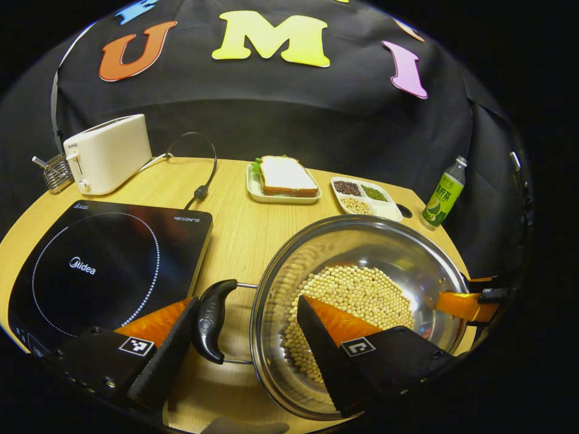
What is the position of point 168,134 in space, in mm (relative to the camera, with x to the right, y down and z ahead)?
(-369, -309, 472)

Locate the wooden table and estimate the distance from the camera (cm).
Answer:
(237, 229), 29.2 cm

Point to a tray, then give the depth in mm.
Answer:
(259, 196), 348 mm

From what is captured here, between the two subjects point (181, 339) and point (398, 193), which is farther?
point (398, 193)

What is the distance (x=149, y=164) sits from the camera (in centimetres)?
39.7

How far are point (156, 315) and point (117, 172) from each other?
1.298 ft

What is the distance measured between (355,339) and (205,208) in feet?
1.04

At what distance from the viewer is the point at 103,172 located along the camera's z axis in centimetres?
24.2

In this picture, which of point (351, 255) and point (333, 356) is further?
point (351, 255)

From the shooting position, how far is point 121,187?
1.024ft

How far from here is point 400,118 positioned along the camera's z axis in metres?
0.52

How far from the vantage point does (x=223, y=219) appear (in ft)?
1.00

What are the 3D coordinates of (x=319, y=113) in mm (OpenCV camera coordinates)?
(108, -356, 509)

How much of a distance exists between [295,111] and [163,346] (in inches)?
24.50

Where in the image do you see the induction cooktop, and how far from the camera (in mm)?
[111,265], 131 mm

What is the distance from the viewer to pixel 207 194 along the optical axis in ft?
1.15

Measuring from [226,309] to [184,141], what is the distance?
1.868ft

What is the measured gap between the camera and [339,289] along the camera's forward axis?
21.4cm

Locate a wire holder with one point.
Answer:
(53,172)

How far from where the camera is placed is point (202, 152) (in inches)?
21.15

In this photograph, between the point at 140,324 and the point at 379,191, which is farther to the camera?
the point at 379,191
